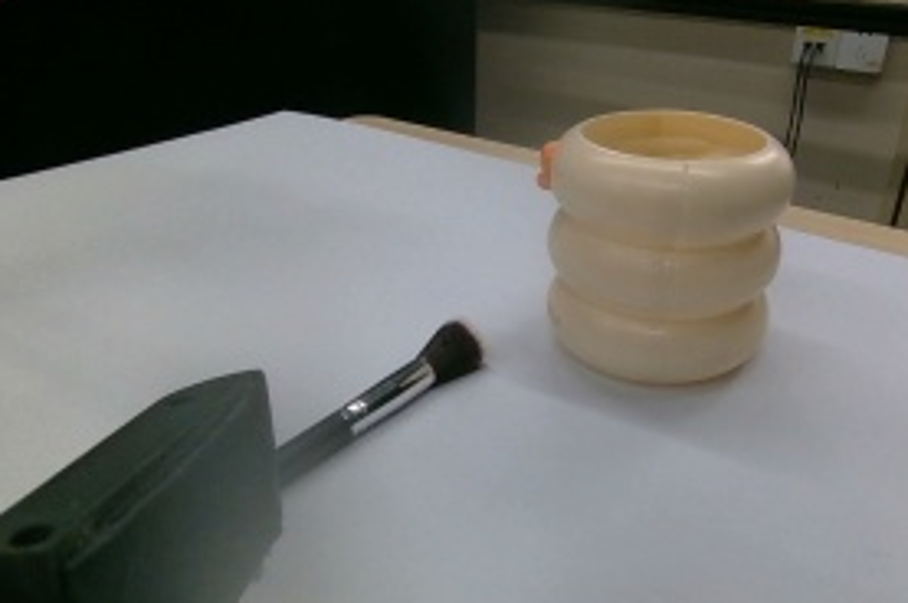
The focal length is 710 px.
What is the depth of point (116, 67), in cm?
87.0
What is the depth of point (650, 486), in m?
0.260
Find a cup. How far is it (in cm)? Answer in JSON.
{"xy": [667, 247], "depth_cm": 27.6}
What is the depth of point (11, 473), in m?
0.258
